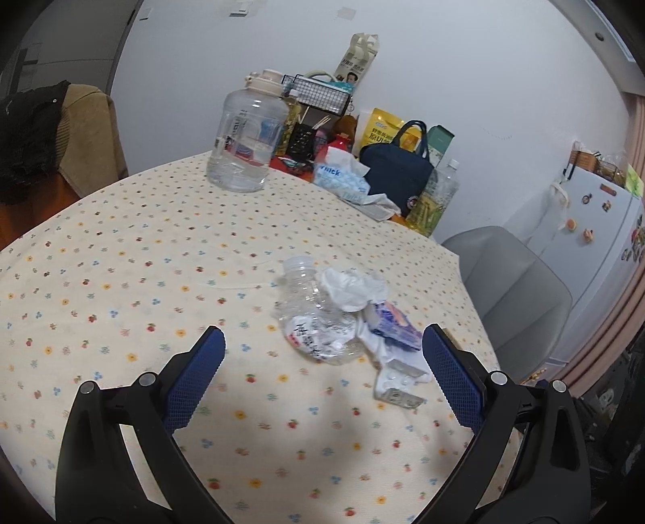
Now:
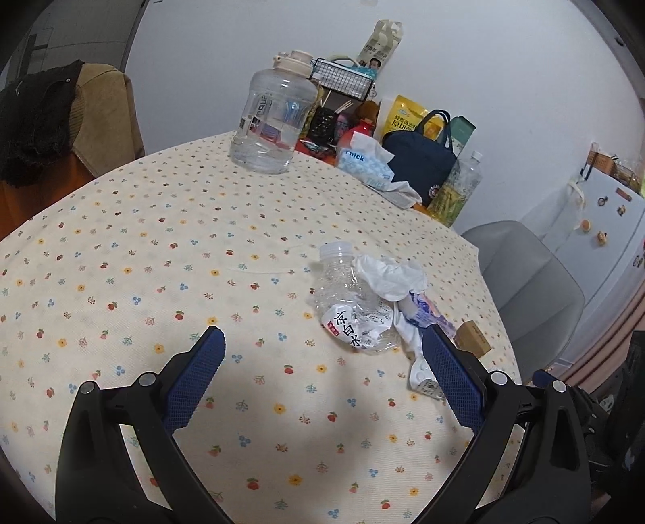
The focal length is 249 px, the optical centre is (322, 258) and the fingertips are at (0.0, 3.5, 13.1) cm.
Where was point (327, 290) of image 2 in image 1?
[289, 303]
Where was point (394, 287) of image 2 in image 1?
[352, 298]
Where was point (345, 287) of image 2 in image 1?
[307, 299]
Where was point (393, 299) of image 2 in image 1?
[351, 310]
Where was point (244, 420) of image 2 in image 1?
[207, 424]
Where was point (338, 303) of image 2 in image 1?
[298, 315]
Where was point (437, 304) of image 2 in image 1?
[409, 313]
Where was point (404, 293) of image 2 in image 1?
[362, 304]
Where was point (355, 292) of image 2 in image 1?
[317, 305]
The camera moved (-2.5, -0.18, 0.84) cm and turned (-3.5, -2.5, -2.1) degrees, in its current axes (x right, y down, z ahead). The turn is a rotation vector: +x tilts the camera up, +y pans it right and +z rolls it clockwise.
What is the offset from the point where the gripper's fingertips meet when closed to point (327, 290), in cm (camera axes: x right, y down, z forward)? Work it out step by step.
In image 1: (289, 303)
Lens distortion: small
With the camera's turn undone = (289, 303) rotated by (3.5, 2.5, 2.1) degrees = (299, 286)
Disparity in x = 299 - 327 = -28 px
Pixels from centre = 299 - 322 = -23 px
Depth = (focal length * move right - pixels from centre * move ahead) / disparity = (249 * (-2.5) - (-23) * 0.84) / (-28) = (-622.5 - (-19.32)) / (-28) = -603.18 / (-28) = 21.5 cm
Right of the camera = (x - centre x) * depth / focal length = (327 - 322) * 21.5 / 249 = 0.4 cm
Down from the camera = (y - centre y) * depth / focal length = (290 - 258) * 21.5 / 249 = 2.8 cm
Offset = (right, down, depth) - fingertips = (0.4, 2.8, 21.5) - (0.0, 3.5, 13.1) = (0.4, -0.7, 8.4) cm
If I closed now, would that point be between the fingertips? no
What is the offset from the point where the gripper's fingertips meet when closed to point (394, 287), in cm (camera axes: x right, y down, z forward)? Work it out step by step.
In image 1: (352, 298)
Lens distortion: too large to triangulate
Depth by eye ≈ 19.2 cm
Right of the camera ≈ 5.8 cm
Down from the camera ≈ 2.3 cm
Offset = (right, down, depth) - fingertips = (5.8, 2.3, 19.2) - (0.0, 3.5, 13.1) = (5.8, -1.2, 6.1) cm
If I closed now, would that point be between the fingertips? no
